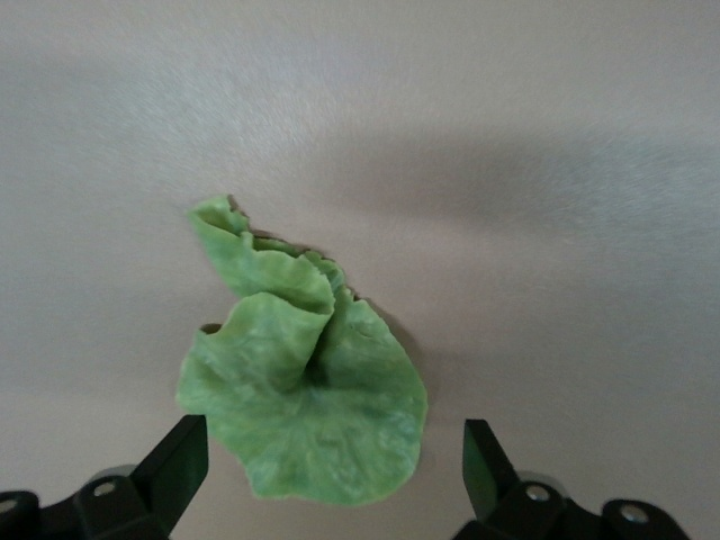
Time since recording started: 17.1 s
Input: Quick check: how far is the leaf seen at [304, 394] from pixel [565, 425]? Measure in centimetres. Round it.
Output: Approximately 12 cm.
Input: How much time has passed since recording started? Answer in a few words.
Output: 17.1 seconds
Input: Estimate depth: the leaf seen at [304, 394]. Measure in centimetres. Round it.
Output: Approximately 20 cm.
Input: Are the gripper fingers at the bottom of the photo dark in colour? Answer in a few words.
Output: Yes, they are black.
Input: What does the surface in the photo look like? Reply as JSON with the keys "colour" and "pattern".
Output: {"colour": "greyish beige", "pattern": "plain"}
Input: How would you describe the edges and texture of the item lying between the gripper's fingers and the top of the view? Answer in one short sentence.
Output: It has wavy, ruffled edges and a folded, crinkled surface.
